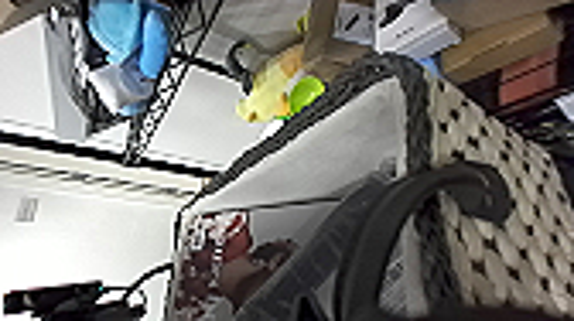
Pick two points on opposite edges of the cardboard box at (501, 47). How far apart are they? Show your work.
Physical size ≈ 3.8 cm
Edges: (494, 28), (508, 63)
Size in the image = sqrt((508 - 494)^2 + (63 - 28)^2) = 38 px
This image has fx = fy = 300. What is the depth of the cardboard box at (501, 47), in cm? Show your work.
Distance = focal length * physical size / size in the image = 300 * 3.8 / 38 = 30.0 cm
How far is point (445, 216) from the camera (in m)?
0.13
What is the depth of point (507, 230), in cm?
14.6
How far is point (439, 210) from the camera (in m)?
0.13
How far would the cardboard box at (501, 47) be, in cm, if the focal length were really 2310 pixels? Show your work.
Distance = focal length * physical size / size in the image = 2310 * 3.8 / 38 = 231.0 cm
